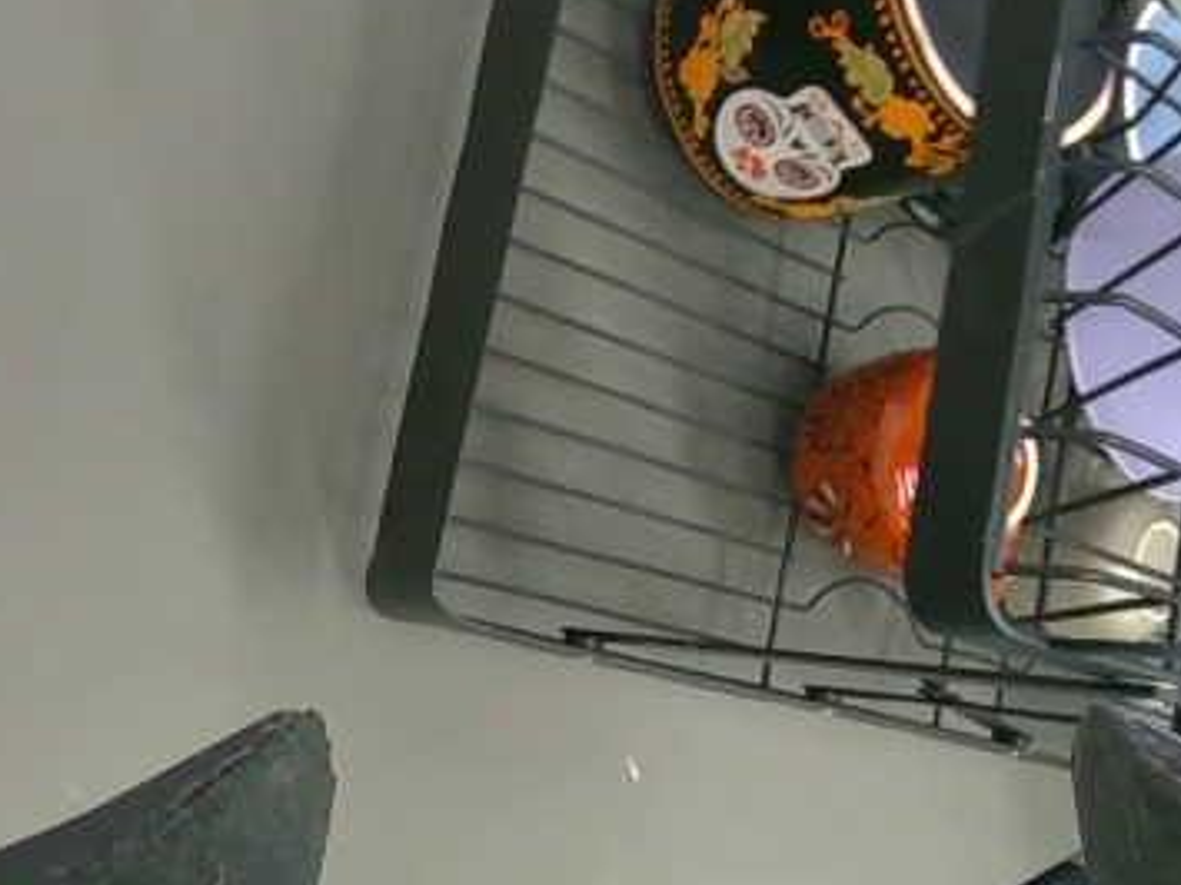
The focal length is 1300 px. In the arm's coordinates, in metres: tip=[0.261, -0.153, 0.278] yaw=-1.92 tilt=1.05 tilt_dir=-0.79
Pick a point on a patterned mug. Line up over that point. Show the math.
Patterned mug: at (823, 21)
Spot straight below the gripper: (149, 669)
Offset right in the picture ≈ 0.149 m
Offset up in the picture ≈ 0.180 m
Picture right, in the arm's axes = (cos(yaw), sin(yaw)) = (cos(-1.92), sin(-1.92)) = (-0.342, -0.940)
Picture up, in the arm's axes = (-sin(yaw), cos(yaw)) = (0.940, -0.342)
Move = offset right · picture right + offset up · picture up = 0.149 · (-0.342, -0.940) + 0.180 · (0.940, -0.342) = (0.118, -0.202) m
Target = tip + move = (0.261, -0.153) + (0.118, -0.202) = (0.379, -0.355) m
Distance to move = √(0.118² + (-0.202)²) = 0.234 m
Already lined up (within 0.02 m)? 0.234 ≥ 0.02, so no
